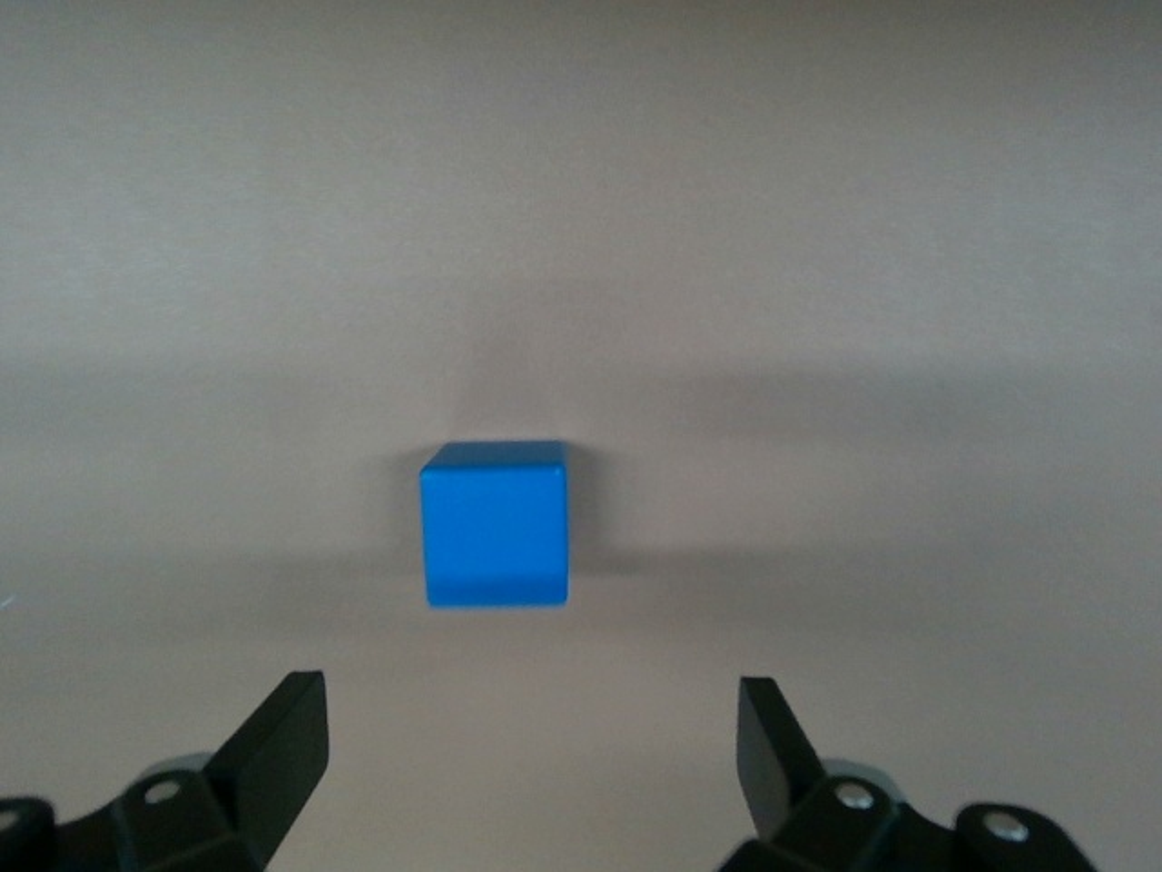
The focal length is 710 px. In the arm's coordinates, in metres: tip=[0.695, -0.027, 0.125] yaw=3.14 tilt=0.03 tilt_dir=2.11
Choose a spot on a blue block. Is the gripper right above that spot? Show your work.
Blue block: pixel (494, 525)
Where the gripper would land: (547, 579)
Gap right in the picture ≈ -0.017 m
Gap up in the picture ≈ 0.020 m
Picture right, in the arm's axes = (cos(yaw), sin(yaw)) = (cos(3.14), sin(3.14)) = (-1.000, 0.002)
Picture up, in the arm's axes = (-sin(yaw), cos(yaw)) = (-0.002, -1.000)
Move = gap right * picture right + gap up * picture up = -0.017 * (-1.000, 0.002) + 0.020 * (-0.002, -1.000) = (0.017, -0.020) m
Target = tip + move = (0.695, -0.027) + (0.017, -0.020) = (0.712, -0.047) m
Distance to move = sqrt(0.017^2 + (-0.020)^2) = 0.026 m
Lined up (within 0.02 m)? 0.026 >= 0.02, so no
